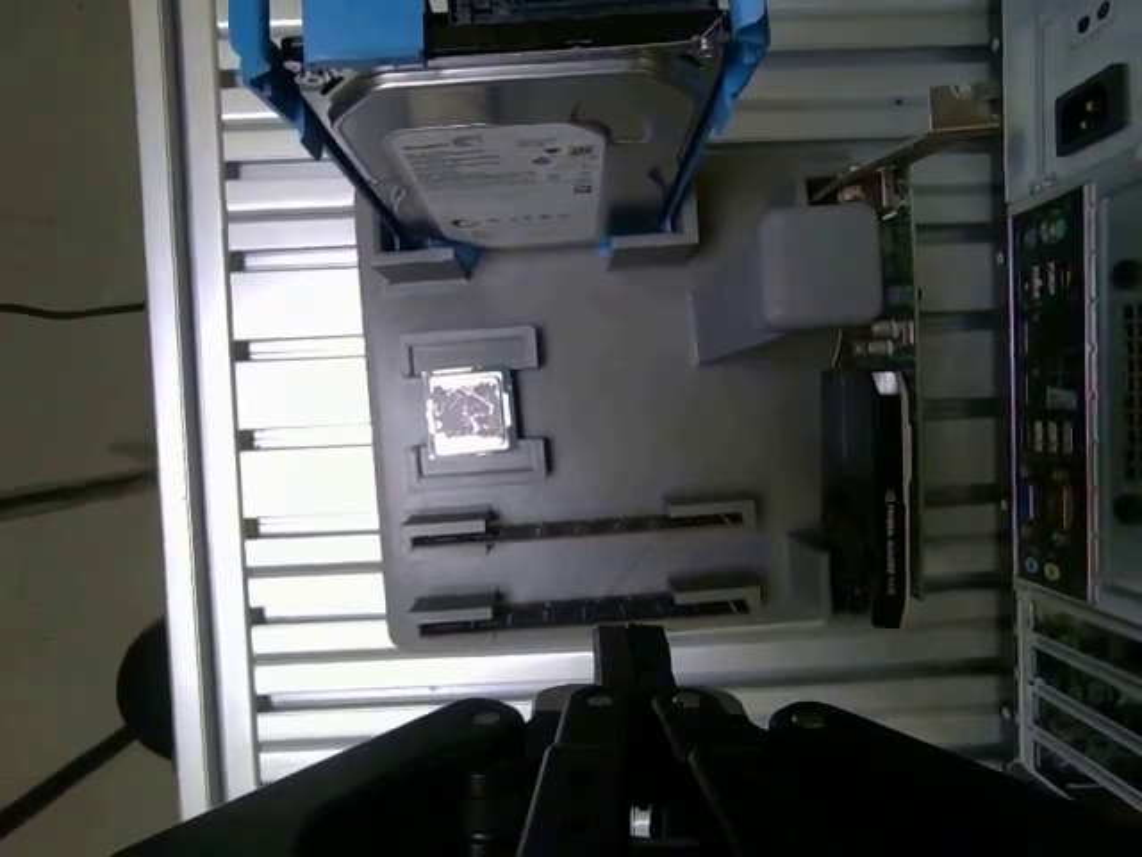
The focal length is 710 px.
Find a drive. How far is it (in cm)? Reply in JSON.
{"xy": [520, 150], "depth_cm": 19.9}
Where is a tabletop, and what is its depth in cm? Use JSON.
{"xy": [295, 465], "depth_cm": 31.3}
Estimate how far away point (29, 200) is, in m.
1.13
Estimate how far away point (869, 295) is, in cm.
16.9
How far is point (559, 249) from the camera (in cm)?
30.2
